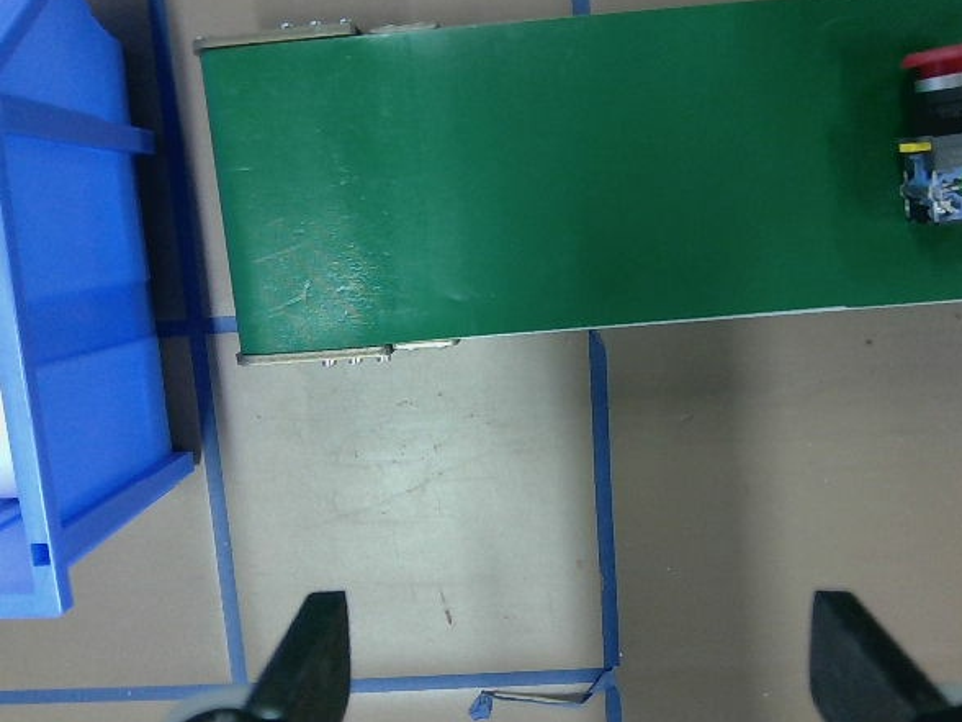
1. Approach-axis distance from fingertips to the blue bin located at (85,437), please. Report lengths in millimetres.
212 millimetres
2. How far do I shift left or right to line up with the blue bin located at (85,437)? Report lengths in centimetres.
Left by 23.3 centimetres
